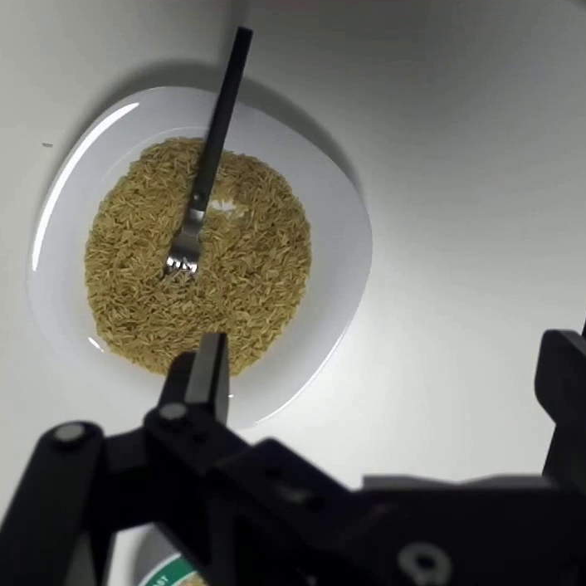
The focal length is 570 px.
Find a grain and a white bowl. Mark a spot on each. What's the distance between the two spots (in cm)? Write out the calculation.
Grain: at (155, 309), depth ≈ 40.3 cm
White bowl: at (158, 114), depth ≈ 35.9 cm
Difference in the image plane ≈ 12.6 cm
Depth difference = 40.3 − 35.9 = 4.4 cm
Total distance = √(difference in the image plane² + depth difference²) = √(12.6² + 4.4²) = 13.3 cm
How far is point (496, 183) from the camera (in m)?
0.395
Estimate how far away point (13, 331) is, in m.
0.417
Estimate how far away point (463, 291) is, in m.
0.410
